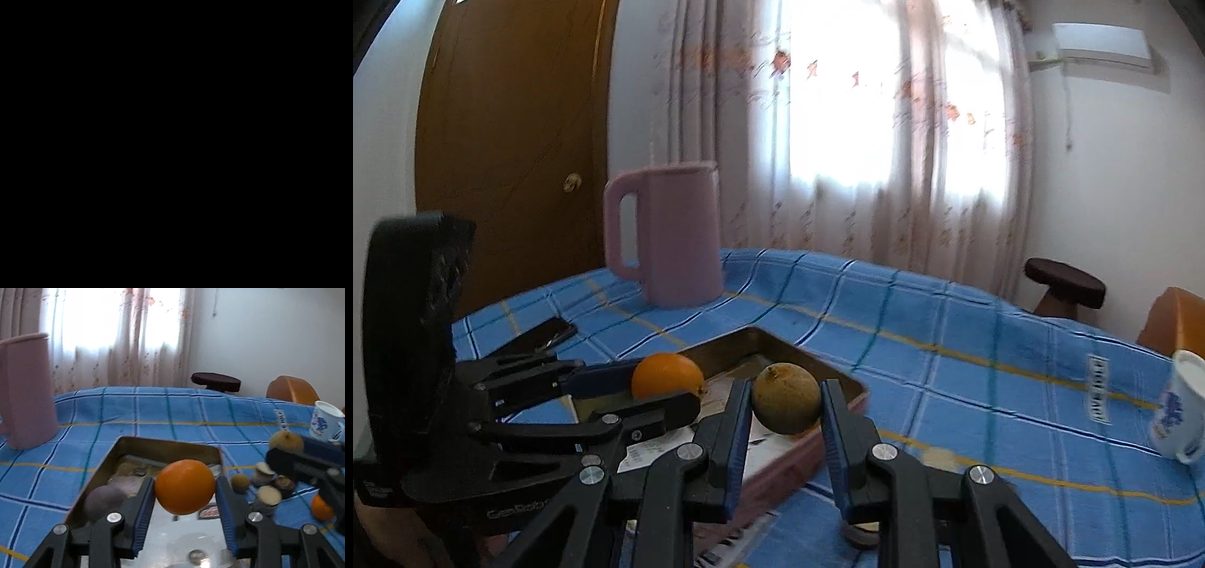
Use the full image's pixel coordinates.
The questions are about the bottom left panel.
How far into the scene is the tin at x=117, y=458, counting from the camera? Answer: Its depth is about 26.6 cm.
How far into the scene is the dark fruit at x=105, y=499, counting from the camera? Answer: Its depth is about 15.2 cm.
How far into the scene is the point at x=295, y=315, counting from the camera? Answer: Its depth is about 176.6 cm.
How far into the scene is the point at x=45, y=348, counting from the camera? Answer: Its depth is about 27.8 cm.
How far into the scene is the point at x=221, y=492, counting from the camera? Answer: Its depth is about 9.8 cm.
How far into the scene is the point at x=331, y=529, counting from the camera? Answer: Its depth is about 15.7 cm.
